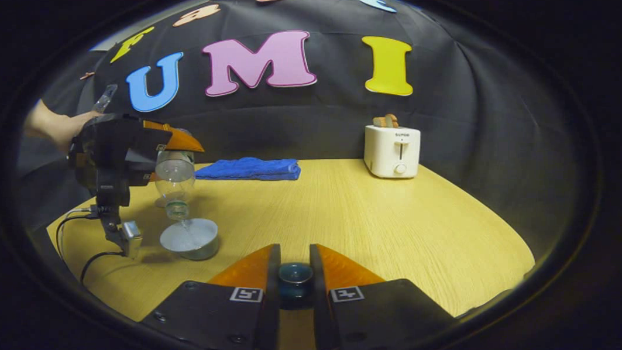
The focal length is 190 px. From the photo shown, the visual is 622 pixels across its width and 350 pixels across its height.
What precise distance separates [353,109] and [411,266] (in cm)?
58.7

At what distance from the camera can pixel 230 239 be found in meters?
0.27

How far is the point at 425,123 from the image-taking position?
63.0cm

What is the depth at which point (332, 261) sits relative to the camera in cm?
11.0

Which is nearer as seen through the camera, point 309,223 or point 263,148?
point 309,223

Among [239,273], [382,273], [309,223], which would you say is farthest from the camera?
[309,223]

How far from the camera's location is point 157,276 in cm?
15.0

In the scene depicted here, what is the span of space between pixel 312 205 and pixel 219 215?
197mm

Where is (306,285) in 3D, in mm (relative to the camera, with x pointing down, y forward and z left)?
(73, 92, 1)

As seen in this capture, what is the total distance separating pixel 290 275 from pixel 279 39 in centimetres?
74.9

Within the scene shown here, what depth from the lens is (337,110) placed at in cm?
62.7

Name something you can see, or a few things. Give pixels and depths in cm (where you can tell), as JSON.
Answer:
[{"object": "bottle", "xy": [174, 177]}, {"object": "white toaster", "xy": [392, 151], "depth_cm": 47.9}, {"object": "folded blue towel", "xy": [248, 168], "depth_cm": 57.6}, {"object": "yellow wooden table", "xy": [386, 227], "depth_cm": 29.3}, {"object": "dark round teacup lid", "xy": [295, 280], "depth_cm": 9.4}]

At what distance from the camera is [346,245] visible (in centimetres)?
25.5

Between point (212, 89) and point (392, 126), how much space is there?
25.14 inches

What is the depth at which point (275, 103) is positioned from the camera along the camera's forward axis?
0.60m

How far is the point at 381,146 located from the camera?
19.15 inches

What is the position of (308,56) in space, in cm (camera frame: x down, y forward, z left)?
(-46.9, 53.0, -0.1)

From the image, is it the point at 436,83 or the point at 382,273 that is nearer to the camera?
the point at 382,273
